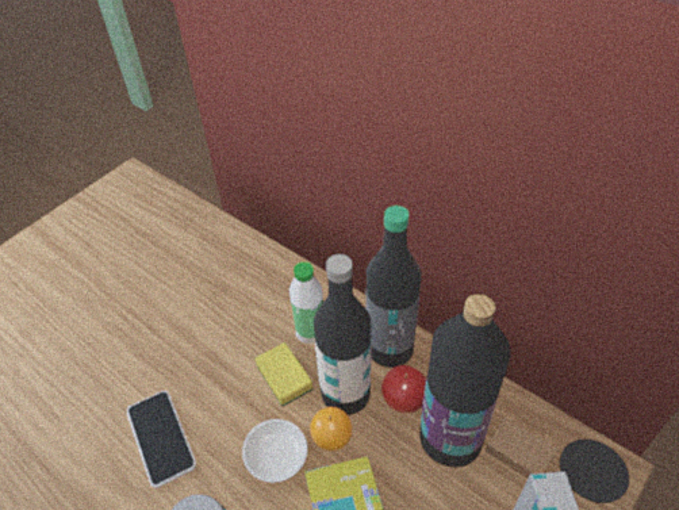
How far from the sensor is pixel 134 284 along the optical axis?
3.588 feet

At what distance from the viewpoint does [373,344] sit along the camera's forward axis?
936 millimetres

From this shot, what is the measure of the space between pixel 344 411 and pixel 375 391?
0.063m

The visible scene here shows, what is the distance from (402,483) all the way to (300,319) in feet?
0.911

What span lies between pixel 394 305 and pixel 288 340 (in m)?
0.238

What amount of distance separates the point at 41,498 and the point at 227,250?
0.513 metres

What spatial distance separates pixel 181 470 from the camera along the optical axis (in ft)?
2.796

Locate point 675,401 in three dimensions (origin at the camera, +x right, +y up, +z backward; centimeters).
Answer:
(56.2, -24.5, -107.3)

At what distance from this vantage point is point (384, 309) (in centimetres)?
85.5

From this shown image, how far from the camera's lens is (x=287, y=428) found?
34.95 inches

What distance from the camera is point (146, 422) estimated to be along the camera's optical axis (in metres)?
0.901

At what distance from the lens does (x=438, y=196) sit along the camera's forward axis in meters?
1.122

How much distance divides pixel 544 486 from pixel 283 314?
0.507 metres

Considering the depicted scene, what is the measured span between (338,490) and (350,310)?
9.81 inches

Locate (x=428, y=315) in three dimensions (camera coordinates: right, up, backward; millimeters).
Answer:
(198, -137, -1388)

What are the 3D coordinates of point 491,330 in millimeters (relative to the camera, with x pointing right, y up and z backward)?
(163, -81, -670)

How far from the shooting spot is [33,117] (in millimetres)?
2594

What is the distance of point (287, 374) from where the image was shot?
0.932 meters
